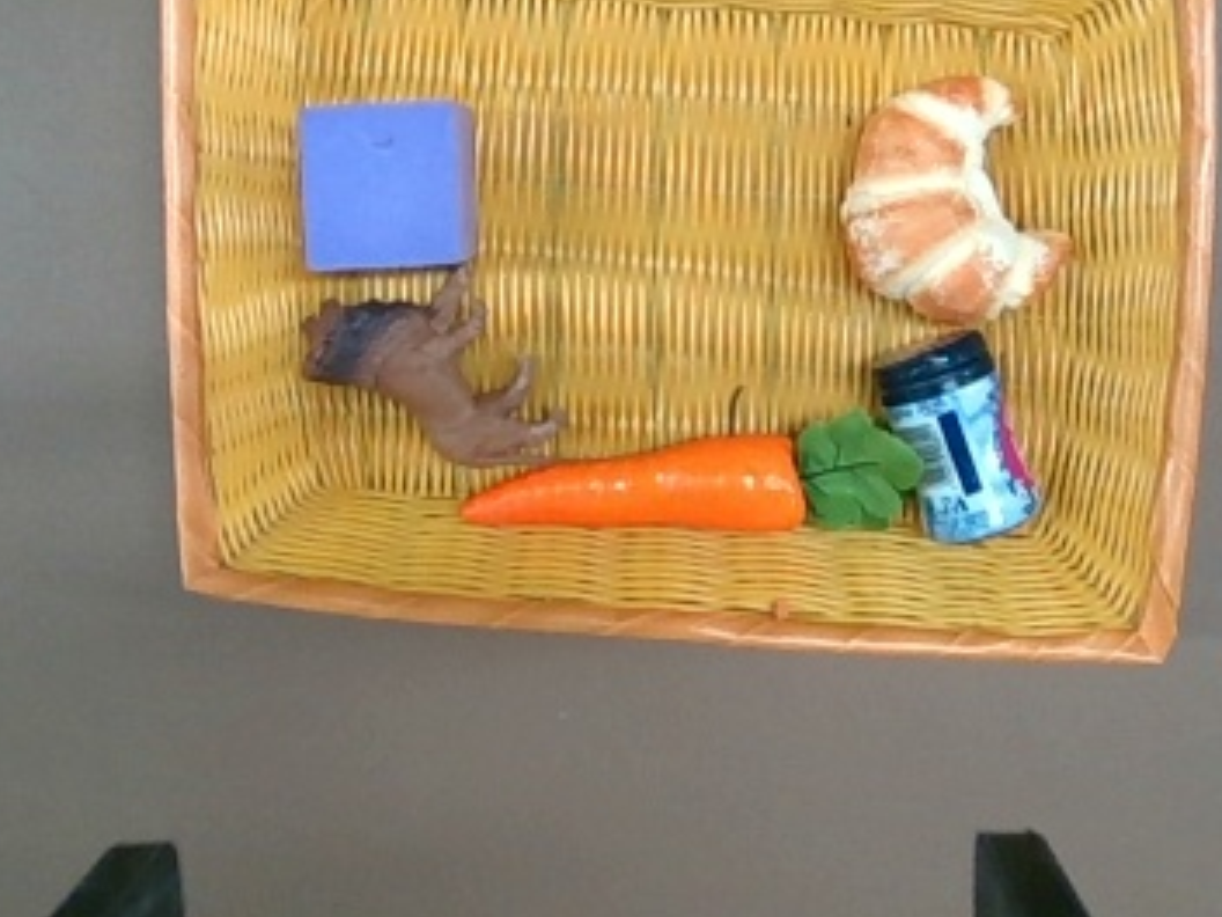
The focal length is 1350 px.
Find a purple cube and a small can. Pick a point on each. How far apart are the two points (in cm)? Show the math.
Purple cube: at (383, 168), depth ≈ 50.6 cm
Small can: at (939, 387), depth ≈ 52.6 cm
Offset in the image plane ≈ 22.8 cm
Depth offset = 52.6 - 50.6 = 2.0 cm
Distance = √(offset in the image plane² + depth offset²) = √(22.8² + 2.0²) = 22.9 cm
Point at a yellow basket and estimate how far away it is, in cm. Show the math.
Position in the image: (671, 50)
Edges: (167, 234), (1208, 287)
Size in pixels = √((1208 - 167)² + (287 - 234)²) = 1042 px
True size ≈ 39.1 cm
Depth = focal length × true size / size in pixels = 1350 × 39.1 / 1042 = 50.7 cm
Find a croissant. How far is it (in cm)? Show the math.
Position in the image: (932, 241)
Edges: (898, 99), (987, 317)
Size in pixels = √((987 - 898)² + (317 - 99)²) = 235 px
True size ≈ 9.2 cm
Depth = focal length × true size / size in pixels = 1350 × 9.2 / 235 = 52.9 cm
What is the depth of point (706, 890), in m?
0.595
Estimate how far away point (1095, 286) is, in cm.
54.6
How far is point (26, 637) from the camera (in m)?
0.595
